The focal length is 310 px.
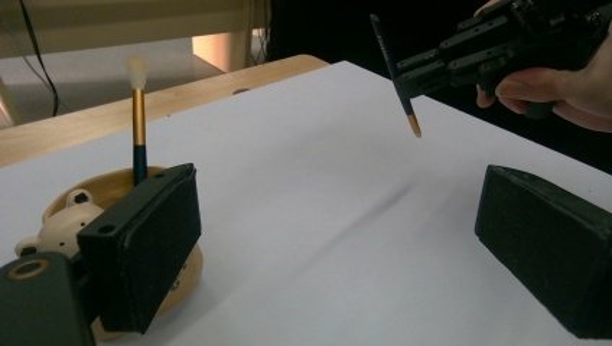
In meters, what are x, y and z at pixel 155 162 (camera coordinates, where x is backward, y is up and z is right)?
(-0.322, 0.011, -0.155)

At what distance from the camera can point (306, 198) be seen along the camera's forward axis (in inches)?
12.49

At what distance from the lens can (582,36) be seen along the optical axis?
0.201 meters

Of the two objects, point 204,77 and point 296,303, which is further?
point 204,77

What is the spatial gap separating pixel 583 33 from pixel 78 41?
159.3 cm

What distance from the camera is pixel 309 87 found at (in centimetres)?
52.2

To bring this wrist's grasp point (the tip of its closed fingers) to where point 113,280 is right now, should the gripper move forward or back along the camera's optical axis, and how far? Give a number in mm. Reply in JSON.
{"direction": "back", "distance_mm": 50}

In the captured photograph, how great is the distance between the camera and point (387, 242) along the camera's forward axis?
0.951 ft

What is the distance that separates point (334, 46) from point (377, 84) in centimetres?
84.4

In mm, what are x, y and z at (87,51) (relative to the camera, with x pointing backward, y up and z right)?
(-2040, 800, -1433)

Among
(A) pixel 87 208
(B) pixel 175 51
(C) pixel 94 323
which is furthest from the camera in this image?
(B) pixel 175 51

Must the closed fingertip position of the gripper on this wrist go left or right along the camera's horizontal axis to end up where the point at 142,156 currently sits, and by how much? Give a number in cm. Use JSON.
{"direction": "left", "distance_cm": 11.3}

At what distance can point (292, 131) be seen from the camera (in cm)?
40.9

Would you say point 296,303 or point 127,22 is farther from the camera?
point 127,22

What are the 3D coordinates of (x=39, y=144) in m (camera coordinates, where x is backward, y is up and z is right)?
(-0.341, 0.031, -0.292)

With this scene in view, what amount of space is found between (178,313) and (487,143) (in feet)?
1.514

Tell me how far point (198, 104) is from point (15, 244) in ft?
0.943

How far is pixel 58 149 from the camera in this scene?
34.1 cm

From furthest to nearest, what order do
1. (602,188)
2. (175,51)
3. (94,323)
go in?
1. (175,51)
2. (602,188)
3. (94,323)

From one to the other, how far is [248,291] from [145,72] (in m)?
0.167

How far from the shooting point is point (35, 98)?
60.93 inches

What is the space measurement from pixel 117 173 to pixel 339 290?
0.584 ft

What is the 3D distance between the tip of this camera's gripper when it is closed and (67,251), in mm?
118

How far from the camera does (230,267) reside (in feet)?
0.800

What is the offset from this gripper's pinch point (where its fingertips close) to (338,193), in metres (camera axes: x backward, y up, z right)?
(-0.218, -0.020, 0.025)

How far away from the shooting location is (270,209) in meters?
0.298

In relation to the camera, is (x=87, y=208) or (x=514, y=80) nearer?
(x=87, y=208)
